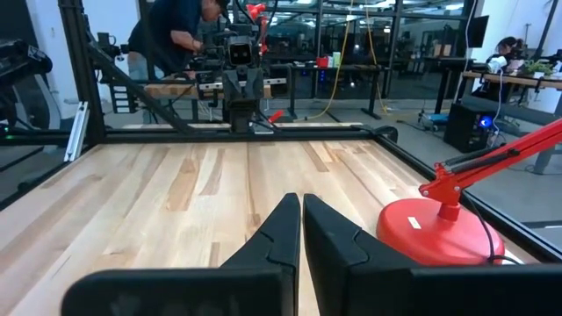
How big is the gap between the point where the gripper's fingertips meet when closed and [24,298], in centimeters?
33.8

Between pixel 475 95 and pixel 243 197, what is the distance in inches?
152.36

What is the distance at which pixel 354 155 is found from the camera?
679 mm

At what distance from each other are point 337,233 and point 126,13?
3969 millimetres

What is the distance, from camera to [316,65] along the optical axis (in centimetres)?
420.4

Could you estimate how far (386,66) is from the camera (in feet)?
15.561

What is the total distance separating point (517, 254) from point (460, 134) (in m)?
3.332

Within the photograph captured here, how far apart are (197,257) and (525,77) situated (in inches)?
141.76

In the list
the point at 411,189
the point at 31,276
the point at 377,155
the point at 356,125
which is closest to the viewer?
the point at 31,276

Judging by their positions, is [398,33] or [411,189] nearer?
[411,189]

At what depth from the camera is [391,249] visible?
6.5 centimetres

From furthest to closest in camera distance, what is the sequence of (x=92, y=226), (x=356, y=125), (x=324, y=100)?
1. (x=324, y=100)
2. (x=356, y=125)
3. (x=92, y=226)

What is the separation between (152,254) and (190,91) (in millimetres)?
1480

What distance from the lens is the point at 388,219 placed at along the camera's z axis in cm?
38.5

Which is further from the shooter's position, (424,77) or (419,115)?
(424,77)

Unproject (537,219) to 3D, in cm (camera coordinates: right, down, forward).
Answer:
(184.9, 45.4, 202.3)

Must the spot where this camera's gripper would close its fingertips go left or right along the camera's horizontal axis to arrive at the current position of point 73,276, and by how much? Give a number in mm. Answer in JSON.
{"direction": "left", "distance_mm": 235}

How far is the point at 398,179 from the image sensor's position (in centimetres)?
56.4

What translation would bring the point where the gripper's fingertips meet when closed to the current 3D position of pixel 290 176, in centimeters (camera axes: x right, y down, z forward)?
(1.1, 2.3, 45.5)

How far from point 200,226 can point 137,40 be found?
71.80 inches

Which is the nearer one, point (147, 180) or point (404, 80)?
point (147, 180)

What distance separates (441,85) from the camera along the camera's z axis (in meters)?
3.845

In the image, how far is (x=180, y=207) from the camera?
0.447 m

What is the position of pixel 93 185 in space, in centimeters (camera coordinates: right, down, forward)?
(-33.2, 5.4, 50.9)

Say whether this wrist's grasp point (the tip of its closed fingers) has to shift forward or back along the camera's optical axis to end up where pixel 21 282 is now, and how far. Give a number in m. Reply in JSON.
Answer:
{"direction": "forward", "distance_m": 0.192}

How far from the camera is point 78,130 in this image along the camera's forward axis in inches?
25.22

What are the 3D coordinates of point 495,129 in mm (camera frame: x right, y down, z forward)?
(2332, -280, 3048)
